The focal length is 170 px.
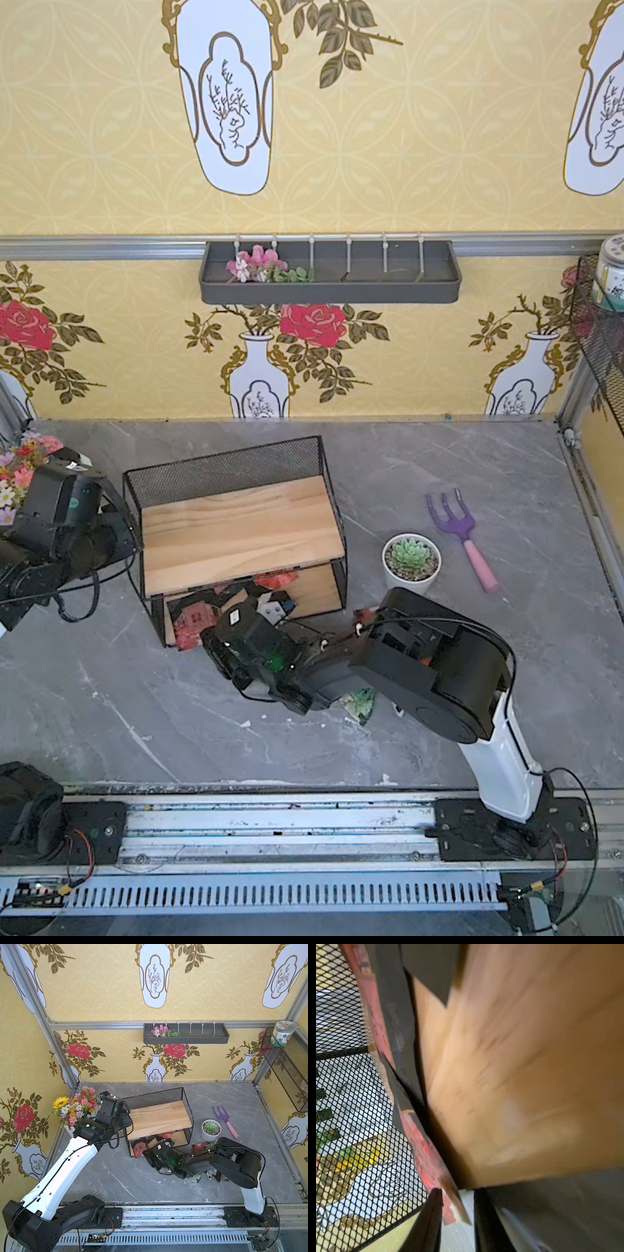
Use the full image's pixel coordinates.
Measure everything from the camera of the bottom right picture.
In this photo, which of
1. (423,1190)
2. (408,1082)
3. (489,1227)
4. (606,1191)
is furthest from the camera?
(423,1190)

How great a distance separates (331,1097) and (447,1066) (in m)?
0.343

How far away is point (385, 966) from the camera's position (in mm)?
61

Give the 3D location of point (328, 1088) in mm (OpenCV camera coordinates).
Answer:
(-266, -18, 302)

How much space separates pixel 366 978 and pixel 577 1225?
0.124 m

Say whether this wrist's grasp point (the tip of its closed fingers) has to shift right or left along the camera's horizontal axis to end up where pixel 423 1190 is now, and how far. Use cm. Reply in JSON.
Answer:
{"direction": "left", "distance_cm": 11.0}

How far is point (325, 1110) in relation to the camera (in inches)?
11.49

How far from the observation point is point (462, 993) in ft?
0.158

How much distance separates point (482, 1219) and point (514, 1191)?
0.056 feet

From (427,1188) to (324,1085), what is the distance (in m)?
0.296

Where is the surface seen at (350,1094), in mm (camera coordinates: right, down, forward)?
(-237, -6, 321)

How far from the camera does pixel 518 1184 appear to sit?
72mm

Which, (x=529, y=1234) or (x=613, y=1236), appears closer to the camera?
(x=613, y=1236)

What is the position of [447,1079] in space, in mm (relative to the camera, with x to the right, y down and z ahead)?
(-9, -6, 67)

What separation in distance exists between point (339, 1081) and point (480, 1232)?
0.364 m

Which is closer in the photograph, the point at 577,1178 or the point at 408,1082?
the point at 577,1178

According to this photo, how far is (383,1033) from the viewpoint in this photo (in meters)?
0.085

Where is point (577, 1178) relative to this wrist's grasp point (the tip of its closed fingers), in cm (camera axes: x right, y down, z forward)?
(3.7, -3.0, -4.4)

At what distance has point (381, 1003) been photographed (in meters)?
0.072

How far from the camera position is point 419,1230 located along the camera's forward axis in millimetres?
64

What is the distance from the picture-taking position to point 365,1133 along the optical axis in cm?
32.1

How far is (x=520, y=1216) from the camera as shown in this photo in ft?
0.252

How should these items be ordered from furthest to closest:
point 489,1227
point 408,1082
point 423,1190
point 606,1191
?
point 423,1190, point 408,1082, point 489,1227, point 606,1191

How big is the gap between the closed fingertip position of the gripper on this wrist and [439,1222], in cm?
1.6

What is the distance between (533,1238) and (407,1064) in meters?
0.090

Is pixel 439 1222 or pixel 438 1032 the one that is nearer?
pixel 438 1032
